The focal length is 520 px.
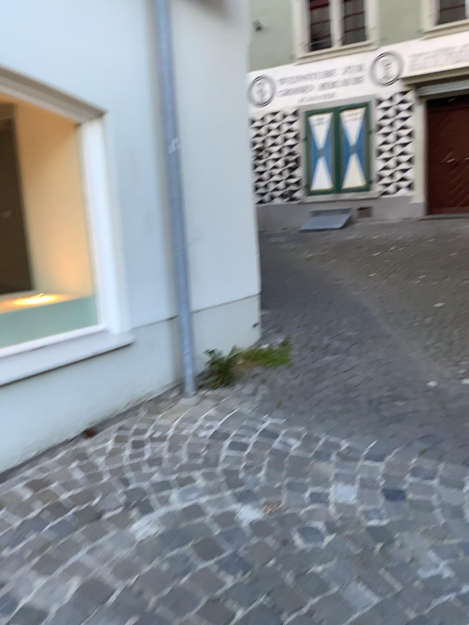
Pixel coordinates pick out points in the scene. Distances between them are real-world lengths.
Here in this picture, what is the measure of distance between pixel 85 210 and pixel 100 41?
80 centimetres

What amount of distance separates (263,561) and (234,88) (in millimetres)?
2831

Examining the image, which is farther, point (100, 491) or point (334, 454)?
point (334, 454)

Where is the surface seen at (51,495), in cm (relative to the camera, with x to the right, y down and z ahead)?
(-74, 77, 210)

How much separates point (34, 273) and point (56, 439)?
1044 millimetres

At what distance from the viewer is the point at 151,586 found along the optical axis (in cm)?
164

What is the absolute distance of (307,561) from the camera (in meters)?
1.71

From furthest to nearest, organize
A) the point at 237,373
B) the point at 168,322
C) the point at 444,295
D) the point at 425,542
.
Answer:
1. the point at 444,295
2. the point at 237,373
3. the point at 168,322
4. the point at 425,542

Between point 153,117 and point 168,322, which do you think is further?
point 168,322

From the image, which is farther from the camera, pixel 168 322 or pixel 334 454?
pixel 168 322

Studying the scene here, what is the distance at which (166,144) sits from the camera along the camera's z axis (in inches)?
114

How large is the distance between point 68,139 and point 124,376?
51.1 inches

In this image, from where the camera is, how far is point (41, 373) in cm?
238

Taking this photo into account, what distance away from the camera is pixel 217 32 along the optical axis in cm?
318

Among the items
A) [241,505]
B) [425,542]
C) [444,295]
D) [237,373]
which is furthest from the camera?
[444,295]

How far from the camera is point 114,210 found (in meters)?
2.69

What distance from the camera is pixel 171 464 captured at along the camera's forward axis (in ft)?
7.56

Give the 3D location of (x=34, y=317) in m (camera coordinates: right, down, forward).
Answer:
(-0.97, 0.06, 2.53)

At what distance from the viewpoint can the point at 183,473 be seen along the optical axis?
2.22 meters

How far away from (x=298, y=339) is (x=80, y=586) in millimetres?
2490

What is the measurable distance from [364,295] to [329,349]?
4.16ft

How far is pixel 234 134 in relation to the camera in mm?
3414

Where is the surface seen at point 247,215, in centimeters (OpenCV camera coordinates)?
(9, -62, 353)
